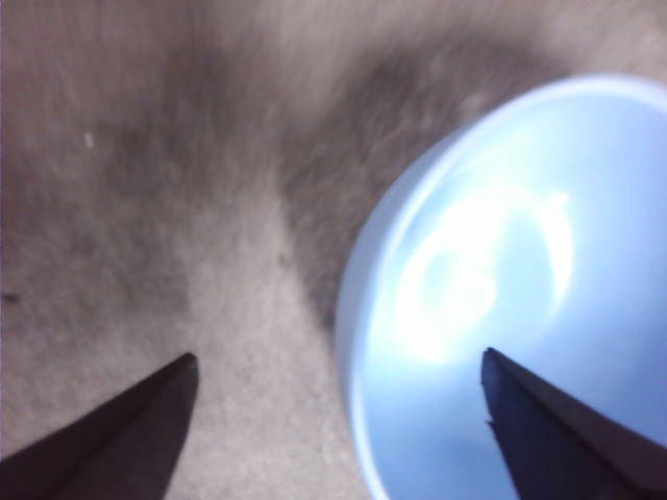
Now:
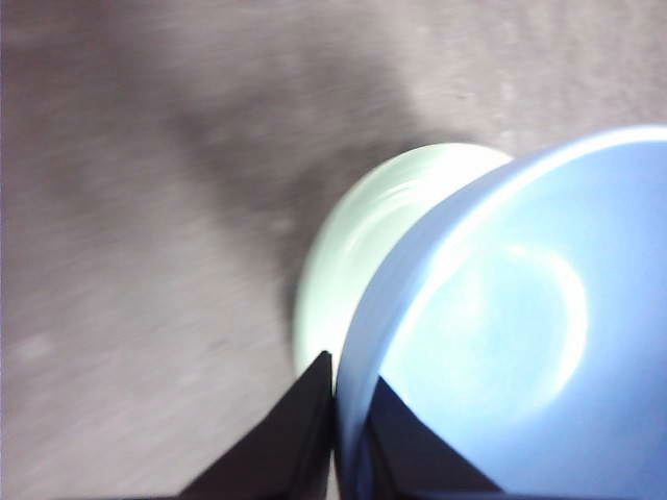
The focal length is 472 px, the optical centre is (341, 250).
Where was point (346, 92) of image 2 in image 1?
out of view
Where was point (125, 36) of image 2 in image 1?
out of view
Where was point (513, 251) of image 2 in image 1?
out of view
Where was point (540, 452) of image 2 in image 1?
out of view
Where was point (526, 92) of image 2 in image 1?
out of view
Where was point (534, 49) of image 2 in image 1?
out of view
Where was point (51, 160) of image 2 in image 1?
out of view
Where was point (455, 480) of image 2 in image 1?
on the gripper
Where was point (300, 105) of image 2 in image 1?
out of view
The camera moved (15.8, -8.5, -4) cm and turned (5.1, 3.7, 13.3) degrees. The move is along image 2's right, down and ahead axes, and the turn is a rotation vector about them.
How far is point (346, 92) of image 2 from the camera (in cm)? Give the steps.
Match in image 1: out of view, so can't triangulate
Estimated depth ≈ 27.6 cm
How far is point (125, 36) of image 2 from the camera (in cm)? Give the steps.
Match in image 1: out of view, so can't triangulate
Estimated depth ≈ 22.9 cm
